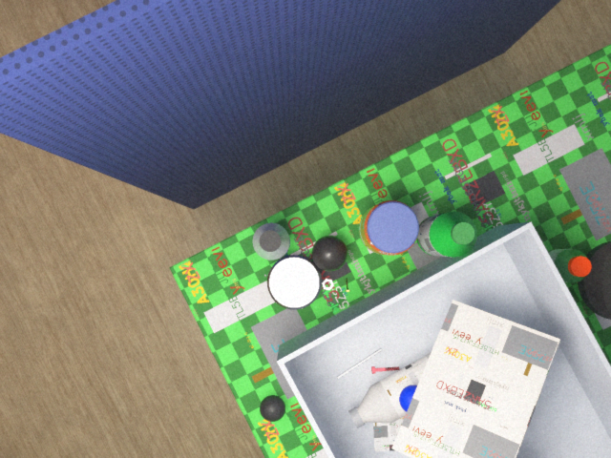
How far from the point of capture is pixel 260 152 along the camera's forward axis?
5.488ft

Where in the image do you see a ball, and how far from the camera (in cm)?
[272,408], 115.2 cm

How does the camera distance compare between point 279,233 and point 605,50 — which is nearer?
point 279,233

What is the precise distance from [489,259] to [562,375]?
22.0cm

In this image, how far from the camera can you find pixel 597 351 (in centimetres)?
103.2

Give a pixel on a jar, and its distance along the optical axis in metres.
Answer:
[389,228], 1.090 metres

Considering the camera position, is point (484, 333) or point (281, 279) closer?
point (484, 333)

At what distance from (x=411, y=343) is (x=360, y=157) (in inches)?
39.67

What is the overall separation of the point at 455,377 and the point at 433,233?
20.6cm

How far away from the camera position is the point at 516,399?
102.6 cm

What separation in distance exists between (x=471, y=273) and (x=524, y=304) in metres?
0.10

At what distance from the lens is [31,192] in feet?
6.92

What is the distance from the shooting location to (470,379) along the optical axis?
1054 mm

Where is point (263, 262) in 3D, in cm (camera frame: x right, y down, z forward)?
(-6.8, 5.4, 119.8)

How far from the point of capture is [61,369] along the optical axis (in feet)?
6.88

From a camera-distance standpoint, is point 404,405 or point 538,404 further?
point 538,404

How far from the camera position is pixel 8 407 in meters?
2.09

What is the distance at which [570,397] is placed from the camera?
1.20 m

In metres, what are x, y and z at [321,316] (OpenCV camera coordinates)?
(0.025, 0.140, 1.197)
